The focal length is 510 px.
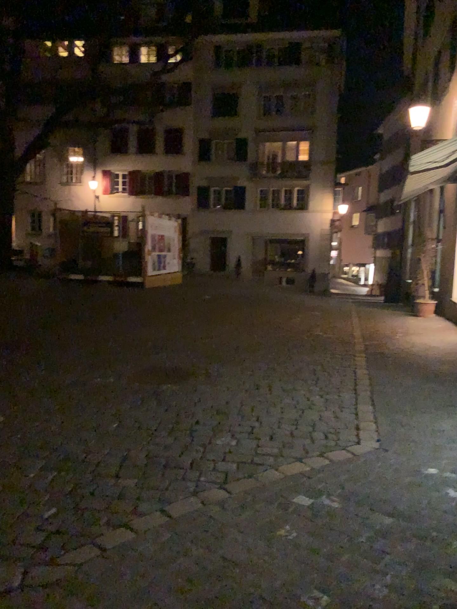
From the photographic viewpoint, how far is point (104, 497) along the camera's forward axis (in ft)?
9.45

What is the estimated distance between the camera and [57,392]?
15.3ft

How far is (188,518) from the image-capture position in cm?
266

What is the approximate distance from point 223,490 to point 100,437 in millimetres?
1188

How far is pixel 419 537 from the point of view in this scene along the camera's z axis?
2482 mm

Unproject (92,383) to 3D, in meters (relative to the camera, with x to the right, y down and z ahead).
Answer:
(-1.33, 0.84, 4.98)

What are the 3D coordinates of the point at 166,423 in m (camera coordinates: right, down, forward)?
(-0.48, 1.00, 4.02)

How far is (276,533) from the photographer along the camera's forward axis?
2533 millimetres

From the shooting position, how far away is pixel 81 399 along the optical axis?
4492 mm

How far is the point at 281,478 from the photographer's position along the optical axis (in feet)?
10.2

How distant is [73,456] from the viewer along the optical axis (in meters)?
3.39

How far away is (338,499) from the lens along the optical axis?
2.85 metres

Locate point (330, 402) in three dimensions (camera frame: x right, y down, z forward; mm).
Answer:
(930, 939, 4551)

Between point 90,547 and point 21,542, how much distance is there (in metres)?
0.34

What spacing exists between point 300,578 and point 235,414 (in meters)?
2.08

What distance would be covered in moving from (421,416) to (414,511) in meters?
1.57
